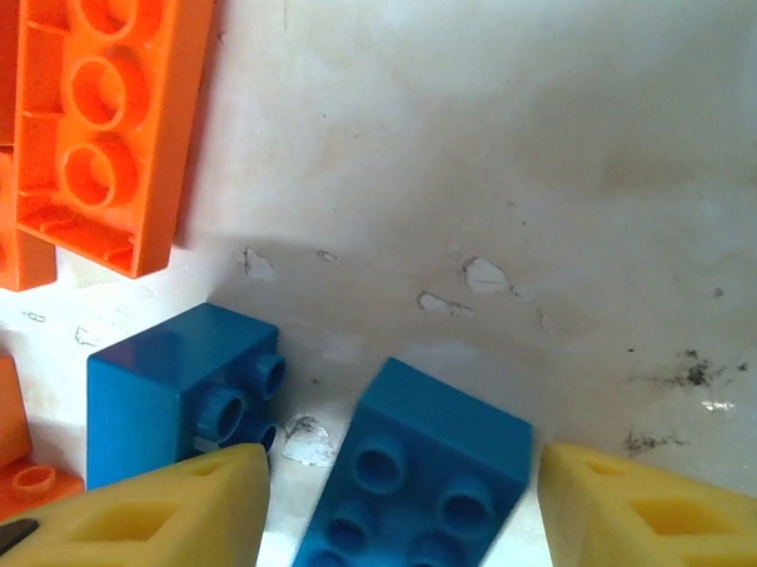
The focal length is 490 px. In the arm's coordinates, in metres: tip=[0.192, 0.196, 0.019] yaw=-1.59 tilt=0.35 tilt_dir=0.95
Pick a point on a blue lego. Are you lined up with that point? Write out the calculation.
Blue lego: at (418, 476)
Spot straight below the gripper: (403, 467)
Offset right in the picture ≈ 0.005 m
Offset up in the picture ≈ 0.004 m
Picture right, in the arm's axes = (cos(yaw), sin(yaw)) = (cos(-1.59), sin(-1.59)) = (-0.019, -1.000)
Picture up, in the arm's axes = (-sin(yaw), cos(yaw)) = (1.000, -0.019)
Move = offset right × picture right + offset up × picture up = 0.005 × (-0.019, -1.000) + 0.004 × (1.000, -0.019) = (0.004, -0.005) m
New position = tip + move = (0.192, 0.196) + (0.004, -0.005) = (0.196, 0.191) m
Length of the move = √(0.004² + (-0.005)²) = 0.006 m
Lined up (within 0.02 m)? 0.006 < 0.02, so yes
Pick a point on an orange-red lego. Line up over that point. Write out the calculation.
Orange-red lego: at (106, 115)
Spot straight below the gripper: (403, 467)
Offset right in the picture ≈ -0.060 m
Offset up in the picture ≈ 0.065 m
Picture right, in the arm's axes = (cos(yaw), sin(yaw)) = (cos(-1.59), sin(-1.59)) = (-0.019, -1.000)
Picture up, in the arm's axes = (-sin(yaw), cos(yaw)) = (1.000, -0.019)
Move = offset right × picture right + offset up × picture up = -0.060 × (-0.019, -1.000) + 0.065 × (1.000, -0.019) = (0.066, 0.059) m
New position = tip + move = (0.192, 0.196) + (0.066, 0.059) = (0.258, 0.255) m
Length of the move = √(0.066² + 0.059²) = 0.089 m
Lined up before the move (within 0.02 m)? 0.089 ≥ 0.02, so no
